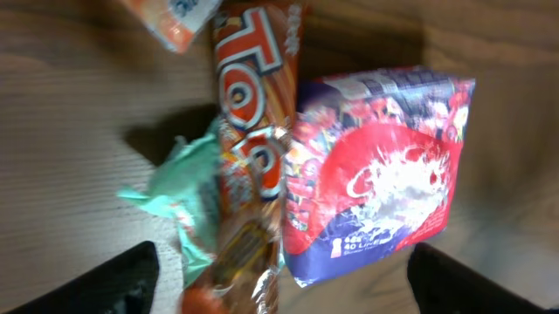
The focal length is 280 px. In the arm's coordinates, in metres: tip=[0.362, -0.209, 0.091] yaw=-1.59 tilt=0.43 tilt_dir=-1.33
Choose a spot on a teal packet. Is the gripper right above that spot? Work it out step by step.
Teal packet: at (179, 196)
Going straight down, the gripper lands at: (241, 199)
Error right in the picture ≈ -0.026 m
Error up in the picture ≈ -0.001 m
Picture right, in the arm's axes = (cos(yaw), sin(yaw)) = (cos(-1.59), sin(-1.59)) = (-0.019, -1.000)
Picture up, in the arm's axes = (-sin(yaw), cos(yaw)) = (1.000, -0.019)
Move = error right * picture right + error up * picture up = -0.026 * (-0.019, -1.000) + (-0.001) * (1.000, -0.019) = (-0.001, 0.026) m
Goal = tip + move = (0.362, -0.209) + (-0.001, 0.026) = (0.361, -0.183) m
Length of the move = sqrt((-0.001)^2 + 0.026^2) = 0.026 m
Lined up (within 0.02 m)? 0.026 >= 0.02, so no
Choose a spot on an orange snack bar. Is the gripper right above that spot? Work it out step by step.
Orange snack bar: at (255, 131)
Going straight down, the gripper lands at: (241, 199)
Error right in the picture ≈ 0.008 m
Error up in the picture ≈ 0.031 m
Picture right, in the arm's axes = (cos(yaw), sin(yaw)) = (cos(-1.59), sin(-1.59)) = (-0.019, -1.000)
Picture up, in the arm's axes = (-sin(yaw), cos(yaw)) = (1.000, -0.019)
Move = error right * picture right + error up * picture up = 0.008 * (-0.019, -1.000) + 0.031 * (1.000, -0.019) = (0.031, -0.009) m
Goal = tip + move = (0.362, -0.209) + (0.031, -0.009) = (0.393, -0.218) m
Length of the move = sqrt(0.031^2 + (-0.009)^2) = 0.032 m
Lined up (within 0.02 m)? 0.032 >= 0.02, so no
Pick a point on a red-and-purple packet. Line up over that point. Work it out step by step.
Red-and-purple packet: at (380, 170)
Going straight down, the gripper lands at: (241, 199)
Error right in the picture ≈ 0.078 m
Error up in the picture ≈ 0.004 m
Picture right, in the arm's axes = (cos(yaw), sin(yaw)) = (cos(-1.59), sin(-1.59)) = (-0.019, -1.000)
Picture up, in the arm's axes = (-sin(yaw), cos(yaw)) = (1.000, -0.019)
Move = error right * picture right + error up * picture up = 0.078 * (-0.019, -1.000) + 0.004 * (1.000, -0.019) = (0.003, -0.078) m
Goal = tip + move = (0.362, -0.209) + (0.003, -0.078) = (0.365, -0.287) m
Length of the move = sqrt(0.003^2 + (-0.078)^2) = 0.078 m
Lined up to begin with (within 0.02 m)? 0.078 >= 0.02, so no
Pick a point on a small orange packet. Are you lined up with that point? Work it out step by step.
Small orange packet: at (170, 18)
Going straight down, the gripper lands at: (241, 199)
Error right in the picture ≈ -0.021 m
Error up in the picture ≈ 0.079 m
Picture right, in the arm's axes = (cos(yaw), sin(yaw)) = (cos(-1.59), sin(-1.59)) = (-0.019, -1.000)
Picture up, in the arm's axes = (-sin(yaw), cos(yaw)) = (1.000, -0.019)
Move = error right * picture right + error up * picture up = -0.021 * (-0.019, -1.000) + 0.079 * (1.000, -0.019) = (0.079, 0.019) m
Goal = tip + move = (0.362, -0.209) + (0.079, 0.019) = (0.441, -0.190) m
Length of the move = sqrt(0.079^2 + 0.019^2) = 0.081 m
Lined up (within 0.02 m)? 0.081 >= 0.02, so no
